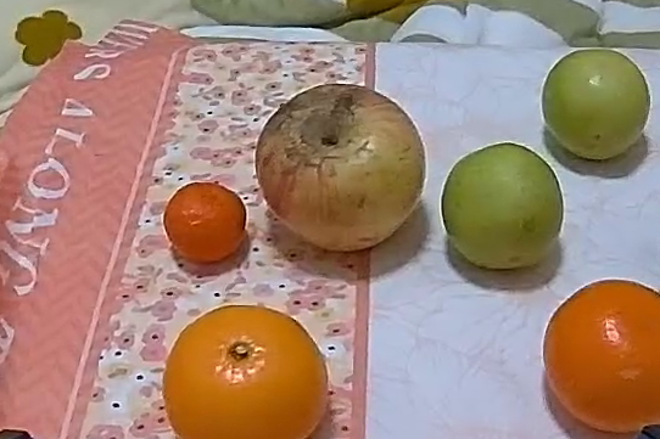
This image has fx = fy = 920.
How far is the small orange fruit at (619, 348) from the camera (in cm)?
33.9
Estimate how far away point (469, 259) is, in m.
0.39
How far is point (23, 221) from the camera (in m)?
0.42
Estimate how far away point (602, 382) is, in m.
0.31
